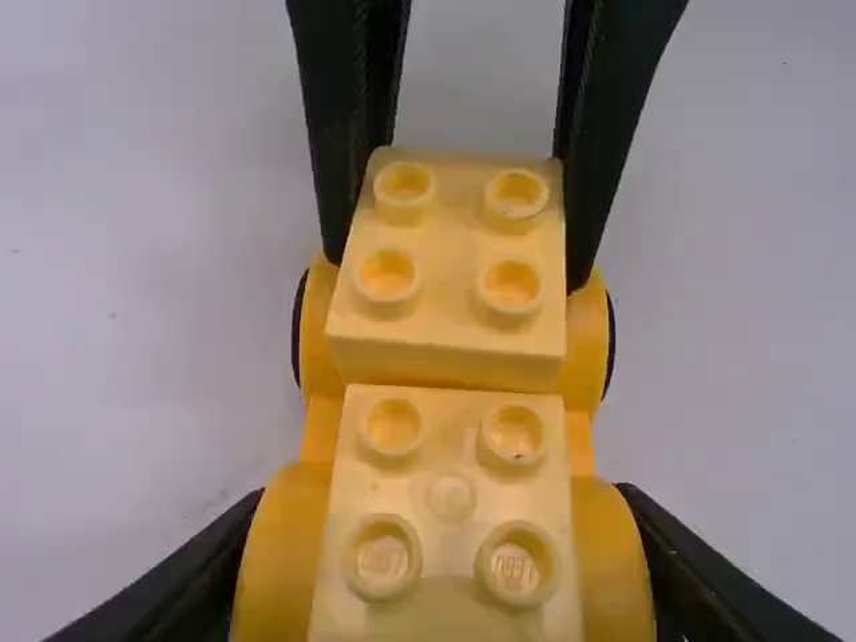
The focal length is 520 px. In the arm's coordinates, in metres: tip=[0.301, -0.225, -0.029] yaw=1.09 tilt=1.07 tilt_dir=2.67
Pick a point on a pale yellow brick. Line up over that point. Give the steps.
Pale yellow brick: pixel (450, 523)
Where the gripper would land: (442, 515)
Gap right in the image ≈ 0.002 m
Gap up in the image ≈ -0.009 m
Image right, in the arm's axes = (cos(yaw), sin(yaw)) = (cos(1.09), sin(1.09)) = (0.462, 0.887)
Image up, in the arm's axes = (-sin(yaw), cos(yaw)) = (-0.887, 0.462)
Move = gap right × image right + gap up × image up = 0.002 × (0.462, 0.887) + (-0.009) × (-0.887, 0.462) = (0.009, -0.002) m
Target = tip + move = (0.301, -0.225) + (0.009, -0.002) = (0.310, -0.227) m
Distance to move = √(0.009² + (-0.002)²) = 0.009 m
Lined up already (within 0.02 m)? 0.009 < 0.02, so yes
